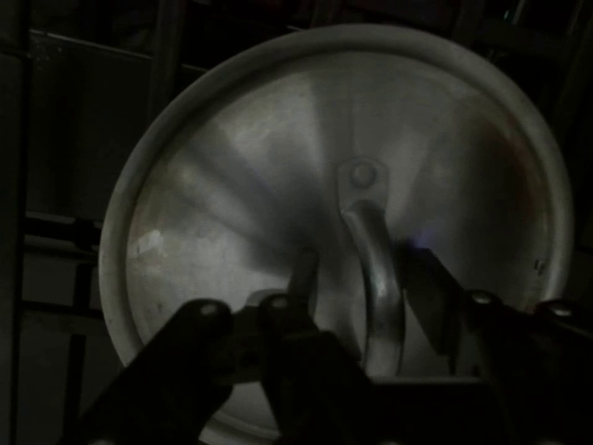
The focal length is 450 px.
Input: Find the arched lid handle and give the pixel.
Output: <384, 287>
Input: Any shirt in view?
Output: No
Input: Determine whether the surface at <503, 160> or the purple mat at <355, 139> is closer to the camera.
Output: Not visible
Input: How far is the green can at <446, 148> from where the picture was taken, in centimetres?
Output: Not in frame
